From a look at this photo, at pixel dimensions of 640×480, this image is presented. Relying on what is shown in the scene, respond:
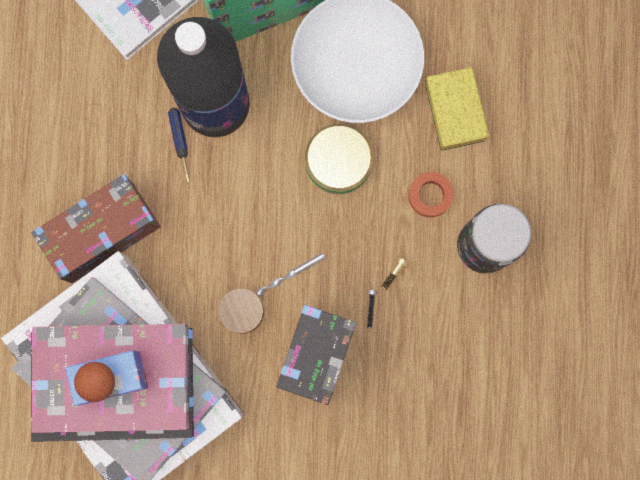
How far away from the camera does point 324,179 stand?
150.2cm

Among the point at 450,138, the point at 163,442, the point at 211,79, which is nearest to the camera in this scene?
the point at 211,79

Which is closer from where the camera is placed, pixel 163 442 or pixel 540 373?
pixel 163 442

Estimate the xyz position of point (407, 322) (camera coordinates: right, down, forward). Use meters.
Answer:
(0.109, 0.103, 1.518)

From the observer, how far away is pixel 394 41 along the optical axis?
1.54 meters

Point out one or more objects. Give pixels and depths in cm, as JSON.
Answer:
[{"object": "bottle", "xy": [204, 75], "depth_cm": 128.7}]

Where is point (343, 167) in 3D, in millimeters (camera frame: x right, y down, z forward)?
(29, -90, 1504)

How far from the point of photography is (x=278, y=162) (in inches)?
60.62

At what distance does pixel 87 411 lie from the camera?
4.436 feet

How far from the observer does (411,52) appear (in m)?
1.53

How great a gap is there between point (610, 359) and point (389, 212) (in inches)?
13.00

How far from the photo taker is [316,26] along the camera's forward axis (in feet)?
5.04

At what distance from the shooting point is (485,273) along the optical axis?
151.6 centimetres

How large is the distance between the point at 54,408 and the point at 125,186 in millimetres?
280

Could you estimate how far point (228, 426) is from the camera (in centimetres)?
142.6

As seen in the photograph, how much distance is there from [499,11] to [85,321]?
25.68 inches

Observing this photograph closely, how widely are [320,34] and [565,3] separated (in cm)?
31.8

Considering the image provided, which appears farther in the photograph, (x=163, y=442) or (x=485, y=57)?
(x=485, y=57)
